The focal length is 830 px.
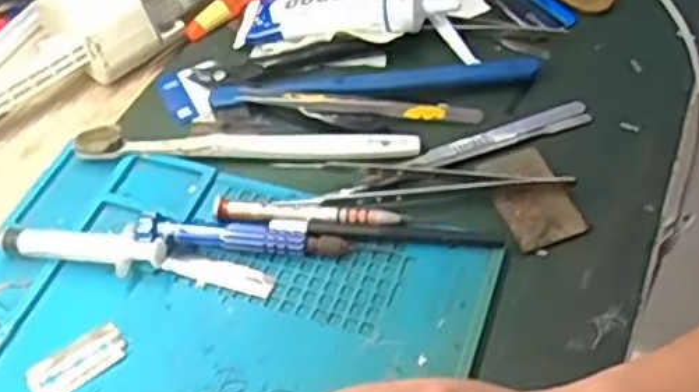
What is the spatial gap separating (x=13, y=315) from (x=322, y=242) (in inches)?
5.84

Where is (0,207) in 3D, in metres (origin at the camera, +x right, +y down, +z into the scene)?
(-0.185, 0.005, 0.457)

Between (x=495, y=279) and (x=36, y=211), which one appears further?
(x=36, y=211)

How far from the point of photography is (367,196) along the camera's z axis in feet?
1.401

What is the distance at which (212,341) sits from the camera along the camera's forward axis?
0.392 m

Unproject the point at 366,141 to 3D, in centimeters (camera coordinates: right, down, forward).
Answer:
(1.0, -3.0, 45.3)

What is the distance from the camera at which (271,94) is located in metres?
0.465

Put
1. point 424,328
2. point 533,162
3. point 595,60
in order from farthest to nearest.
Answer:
point 595,60 → point 533,162 → point 424,328

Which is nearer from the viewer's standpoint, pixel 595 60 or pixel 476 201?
pixel 476 201

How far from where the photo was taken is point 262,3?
527mm

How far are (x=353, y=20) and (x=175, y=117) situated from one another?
119mm

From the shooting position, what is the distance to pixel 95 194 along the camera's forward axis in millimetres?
448

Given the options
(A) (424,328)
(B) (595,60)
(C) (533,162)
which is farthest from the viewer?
(B) (595,60)

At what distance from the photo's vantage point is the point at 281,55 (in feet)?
1.653

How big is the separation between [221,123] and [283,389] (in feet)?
0.561

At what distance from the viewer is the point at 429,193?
427 mm

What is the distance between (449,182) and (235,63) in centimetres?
15.9

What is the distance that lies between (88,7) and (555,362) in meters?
0.321

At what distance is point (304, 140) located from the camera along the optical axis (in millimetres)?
453

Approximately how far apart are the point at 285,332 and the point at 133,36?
0.210 m

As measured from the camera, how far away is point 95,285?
1.347 feet

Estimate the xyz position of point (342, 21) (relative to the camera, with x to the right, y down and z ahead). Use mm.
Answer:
(-4, -104, 495)

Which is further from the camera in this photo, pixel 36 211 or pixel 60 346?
pixel 36 211
